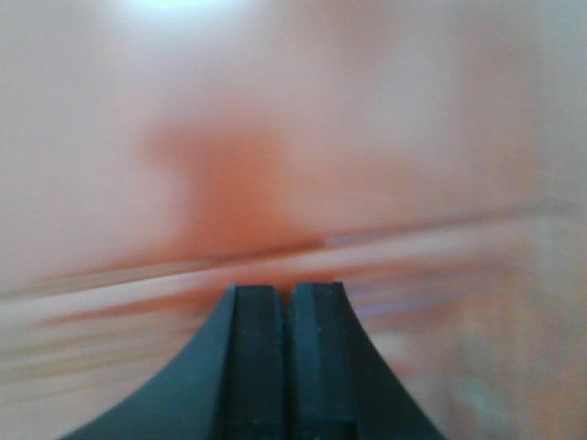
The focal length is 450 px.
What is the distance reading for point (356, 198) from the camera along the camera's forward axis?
0.198 metres

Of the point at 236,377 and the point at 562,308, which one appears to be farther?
the point at 562,308

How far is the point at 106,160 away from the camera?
0.592 ft

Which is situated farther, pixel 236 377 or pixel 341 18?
pixel 341 18

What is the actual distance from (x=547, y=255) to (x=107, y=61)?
20.8 centimetres

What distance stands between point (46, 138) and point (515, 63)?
197mm

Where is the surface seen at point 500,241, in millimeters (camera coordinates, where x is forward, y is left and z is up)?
(208, -99, -19)

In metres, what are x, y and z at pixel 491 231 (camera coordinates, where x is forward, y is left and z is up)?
(0.207, -0.094, -0.014)

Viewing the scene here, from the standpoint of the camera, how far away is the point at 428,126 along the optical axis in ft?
0.655

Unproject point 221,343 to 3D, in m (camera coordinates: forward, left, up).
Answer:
(0.087, 0.012, -0.027)

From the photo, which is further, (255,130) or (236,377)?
(255,130)

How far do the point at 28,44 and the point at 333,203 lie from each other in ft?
0.439

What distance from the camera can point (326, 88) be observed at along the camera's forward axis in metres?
0.191

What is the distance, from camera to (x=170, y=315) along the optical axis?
0.192m

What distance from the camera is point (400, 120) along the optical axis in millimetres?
198

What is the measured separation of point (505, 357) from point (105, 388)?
0.179 metres

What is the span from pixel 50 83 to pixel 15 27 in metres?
0.023

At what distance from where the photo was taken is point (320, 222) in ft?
0.646

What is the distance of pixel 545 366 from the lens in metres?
0.216

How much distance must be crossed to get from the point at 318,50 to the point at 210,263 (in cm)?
10.0

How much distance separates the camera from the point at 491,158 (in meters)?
0.203
